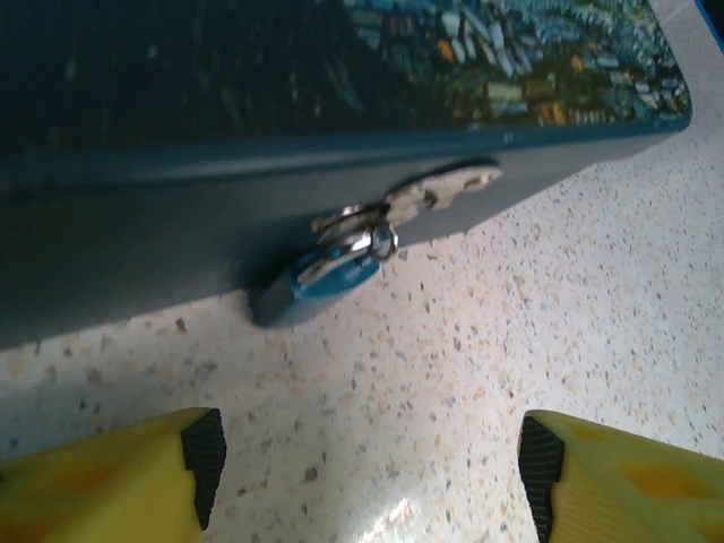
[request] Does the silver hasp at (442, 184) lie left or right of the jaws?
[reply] Right
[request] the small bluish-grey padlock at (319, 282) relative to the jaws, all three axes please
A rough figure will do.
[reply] Left by 0.01 m, up by 0.03 m, forward by 0.01 m
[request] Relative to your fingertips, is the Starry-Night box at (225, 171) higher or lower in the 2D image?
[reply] Higher
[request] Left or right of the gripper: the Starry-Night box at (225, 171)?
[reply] Left
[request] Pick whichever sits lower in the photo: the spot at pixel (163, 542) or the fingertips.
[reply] The spot at pixel (163, 542)
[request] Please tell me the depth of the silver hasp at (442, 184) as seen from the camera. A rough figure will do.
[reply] Approx. 0.07 m
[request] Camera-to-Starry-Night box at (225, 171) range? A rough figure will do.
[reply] Approx. 0.04 m
